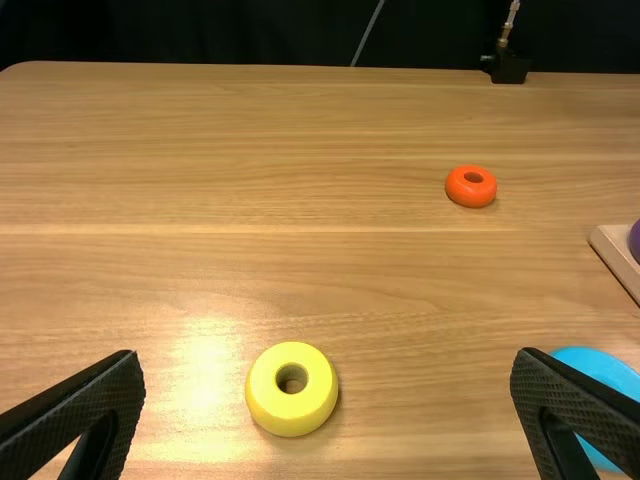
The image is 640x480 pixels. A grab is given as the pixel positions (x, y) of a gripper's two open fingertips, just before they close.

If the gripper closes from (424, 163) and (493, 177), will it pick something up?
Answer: No

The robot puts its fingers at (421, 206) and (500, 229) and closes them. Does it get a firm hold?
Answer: No

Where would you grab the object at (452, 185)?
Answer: [[433, 181], [506, 203]]

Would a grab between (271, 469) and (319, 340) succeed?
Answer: Yes

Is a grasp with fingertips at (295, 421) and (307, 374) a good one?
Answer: No

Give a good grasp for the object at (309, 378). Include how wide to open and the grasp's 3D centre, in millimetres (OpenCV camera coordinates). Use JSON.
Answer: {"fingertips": [[227, 400], [356, 390]], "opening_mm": 68, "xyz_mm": [-16, 84, 207]}

